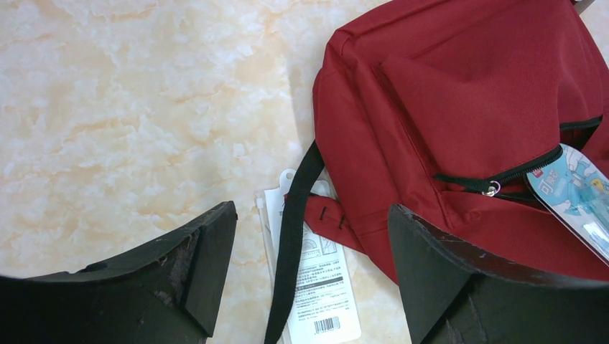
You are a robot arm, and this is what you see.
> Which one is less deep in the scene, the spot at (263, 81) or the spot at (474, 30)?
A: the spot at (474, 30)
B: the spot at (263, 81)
A: the spot at (474, 30)
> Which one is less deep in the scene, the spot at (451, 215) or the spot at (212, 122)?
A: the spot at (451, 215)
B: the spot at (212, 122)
A: the spot at (451, 215)
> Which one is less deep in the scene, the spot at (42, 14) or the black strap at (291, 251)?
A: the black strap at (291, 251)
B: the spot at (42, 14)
A: the black strap at (291, 251)
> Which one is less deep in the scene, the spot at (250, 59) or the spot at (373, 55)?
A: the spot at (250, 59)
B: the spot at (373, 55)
B: the spot at (373, 55)
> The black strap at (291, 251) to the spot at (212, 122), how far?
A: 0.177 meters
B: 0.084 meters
A: 0.177 meters
